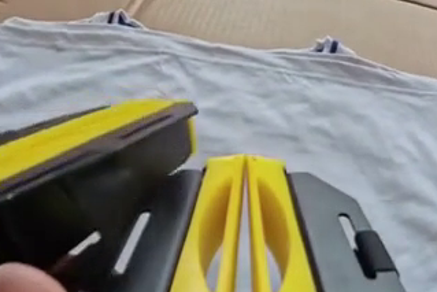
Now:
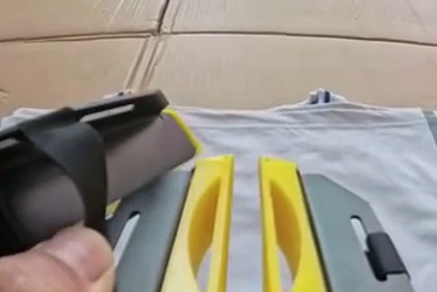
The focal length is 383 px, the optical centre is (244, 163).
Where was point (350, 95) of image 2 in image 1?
[362, 51]
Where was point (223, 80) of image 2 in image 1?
[228, 15]
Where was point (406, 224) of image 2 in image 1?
[389, 203]
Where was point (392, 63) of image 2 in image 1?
[420, 29]
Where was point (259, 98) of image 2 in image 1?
[261, 38]
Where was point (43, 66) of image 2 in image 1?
out of view
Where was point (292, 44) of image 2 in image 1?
out of view
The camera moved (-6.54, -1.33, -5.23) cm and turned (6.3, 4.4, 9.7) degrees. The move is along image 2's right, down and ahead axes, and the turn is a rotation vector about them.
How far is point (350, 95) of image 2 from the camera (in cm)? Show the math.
Match in image 1: (362, 51)
Lens distortion: too large to triangulate
Estimated depth: about 60.6 cm
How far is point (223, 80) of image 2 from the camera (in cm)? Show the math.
Match in image 1: (228, 15)
Lens distortion: too large to triangulate
Estimated depth: about 61.9 cm
